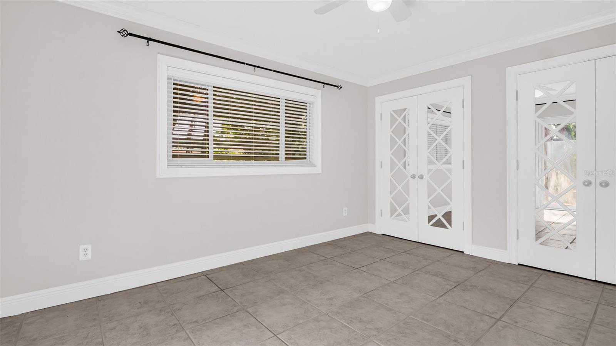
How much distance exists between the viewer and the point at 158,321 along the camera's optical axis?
2029mm

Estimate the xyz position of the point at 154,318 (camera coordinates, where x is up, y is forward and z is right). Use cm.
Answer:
(-105, 207, -111)

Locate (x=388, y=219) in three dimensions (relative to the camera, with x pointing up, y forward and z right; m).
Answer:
(-0.73, 4.49, 1.26)

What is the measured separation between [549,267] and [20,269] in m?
4.74

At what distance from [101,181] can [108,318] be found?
1098 millimetres

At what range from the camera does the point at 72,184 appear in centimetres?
234

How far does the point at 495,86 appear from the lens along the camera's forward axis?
131 inches

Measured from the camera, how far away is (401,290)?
8.32ft

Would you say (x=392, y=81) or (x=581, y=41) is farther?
(x=392, y=81)

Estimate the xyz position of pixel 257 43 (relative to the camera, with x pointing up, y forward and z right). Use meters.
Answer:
(1.49, 3.30, -0.58)

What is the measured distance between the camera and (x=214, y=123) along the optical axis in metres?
3.14

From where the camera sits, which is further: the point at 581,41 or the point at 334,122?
the point at 334,122

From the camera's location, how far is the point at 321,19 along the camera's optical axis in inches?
108

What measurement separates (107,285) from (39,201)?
0.87 metres

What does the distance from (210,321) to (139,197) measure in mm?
1345

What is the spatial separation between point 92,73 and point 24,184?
3.30ft

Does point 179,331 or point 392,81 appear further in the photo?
point 392,81

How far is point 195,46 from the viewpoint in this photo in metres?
2.97

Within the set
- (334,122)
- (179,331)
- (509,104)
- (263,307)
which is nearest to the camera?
(179,331)

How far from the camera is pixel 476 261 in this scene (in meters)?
3.30

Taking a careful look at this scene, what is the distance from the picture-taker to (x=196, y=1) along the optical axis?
8.08ft

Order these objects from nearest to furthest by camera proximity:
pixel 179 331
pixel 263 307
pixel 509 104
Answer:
pixel 179 331, pixel 263 307, pixel 509 104

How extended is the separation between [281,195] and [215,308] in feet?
5.54
